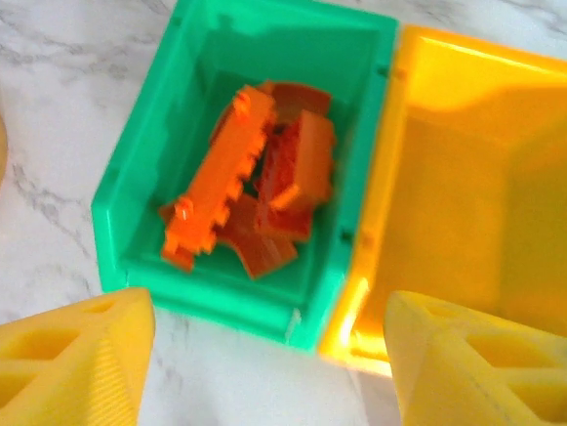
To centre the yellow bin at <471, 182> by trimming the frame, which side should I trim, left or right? left
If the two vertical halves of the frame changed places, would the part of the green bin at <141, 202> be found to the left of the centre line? no
